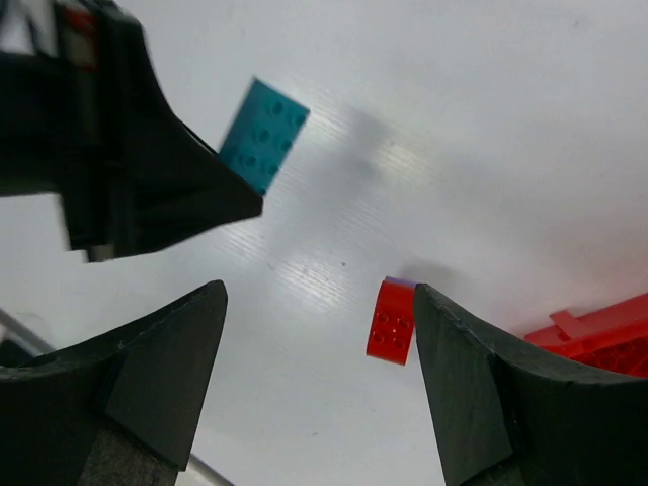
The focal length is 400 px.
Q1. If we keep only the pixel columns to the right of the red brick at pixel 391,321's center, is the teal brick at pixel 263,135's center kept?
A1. no

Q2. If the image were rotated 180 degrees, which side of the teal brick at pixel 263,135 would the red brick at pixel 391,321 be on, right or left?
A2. left

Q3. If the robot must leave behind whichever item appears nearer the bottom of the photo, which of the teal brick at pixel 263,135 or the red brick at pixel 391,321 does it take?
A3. the teal brick

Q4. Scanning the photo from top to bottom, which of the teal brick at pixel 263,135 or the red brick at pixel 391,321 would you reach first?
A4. the teal brick

